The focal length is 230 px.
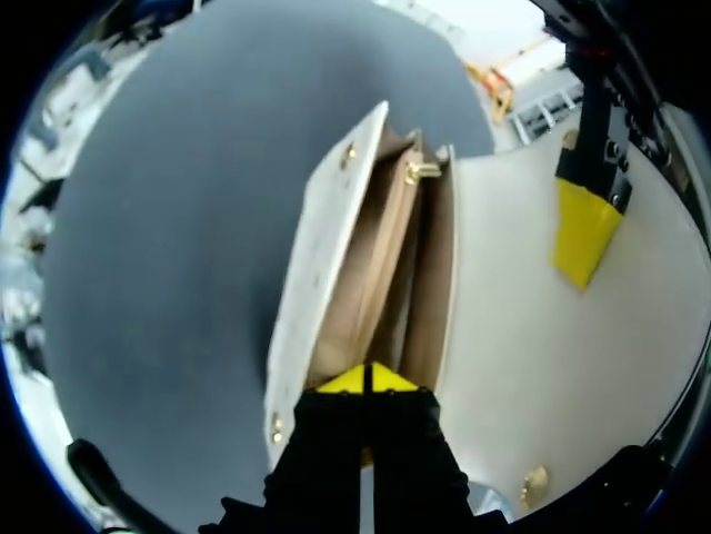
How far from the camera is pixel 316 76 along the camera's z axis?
22.0 cm

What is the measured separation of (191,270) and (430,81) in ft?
1.623

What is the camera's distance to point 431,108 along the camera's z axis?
314 mm

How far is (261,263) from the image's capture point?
0.180 meters

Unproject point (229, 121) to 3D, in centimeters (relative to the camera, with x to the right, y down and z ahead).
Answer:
(-13.8, -15.7, 17.0)

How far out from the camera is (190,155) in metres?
0.152

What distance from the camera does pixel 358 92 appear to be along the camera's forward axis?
247 mm

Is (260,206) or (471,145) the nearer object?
(260,206)

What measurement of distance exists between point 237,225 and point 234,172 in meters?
0.051

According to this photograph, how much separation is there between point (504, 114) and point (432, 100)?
3392 millimetres

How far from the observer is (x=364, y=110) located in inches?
9.75

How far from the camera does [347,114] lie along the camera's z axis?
0.235 m

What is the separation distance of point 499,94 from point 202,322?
359.5cm

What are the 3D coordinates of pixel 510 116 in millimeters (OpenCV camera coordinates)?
(2047, -2298, 2325)

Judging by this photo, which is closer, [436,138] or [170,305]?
[170,305]

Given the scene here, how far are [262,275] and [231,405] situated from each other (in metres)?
0.115

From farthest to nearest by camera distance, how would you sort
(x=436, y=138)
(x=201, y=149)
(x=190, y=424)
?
(x=436, y=138) → (x=201, y=149) → (x=190, y=424)

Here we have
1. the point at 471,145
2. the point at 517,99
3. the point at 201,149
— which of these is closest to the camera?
the point at 201,149

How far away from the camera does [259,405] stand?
164 mm

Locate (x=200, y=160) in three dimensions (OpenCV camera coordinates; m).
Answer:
(-0.152, -0.107, 0.157)

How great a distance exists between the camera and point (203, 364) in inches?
5.82

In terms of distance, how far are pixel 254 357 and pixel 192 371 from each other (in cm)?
5.8

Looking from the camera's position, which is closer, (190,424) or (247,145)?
(190,424)
